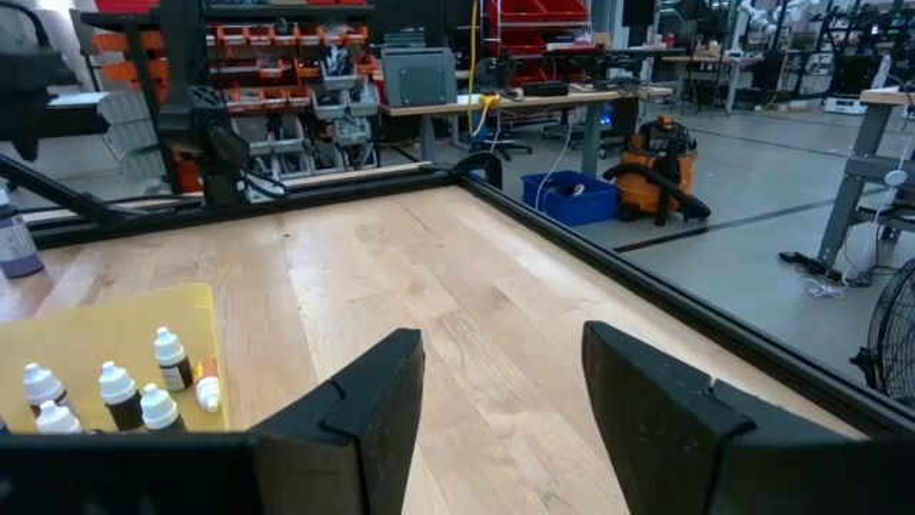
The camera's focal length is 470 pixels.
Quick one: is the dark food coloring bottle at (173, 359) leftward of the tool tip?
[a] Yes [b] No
a
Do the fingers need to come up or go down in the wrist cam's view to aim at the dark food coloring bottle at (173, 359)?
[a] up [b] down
b
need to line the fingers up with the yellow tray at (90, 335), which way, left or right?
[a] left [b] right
a
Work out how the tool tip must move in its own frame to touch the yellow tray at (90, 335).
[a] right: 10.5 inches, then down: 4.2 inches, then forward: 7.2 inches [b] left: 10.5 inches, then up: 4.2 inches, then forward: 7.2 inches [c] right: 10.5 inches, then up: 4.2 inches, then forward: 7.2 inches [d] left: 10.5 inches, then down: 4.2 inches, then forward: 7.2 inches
d
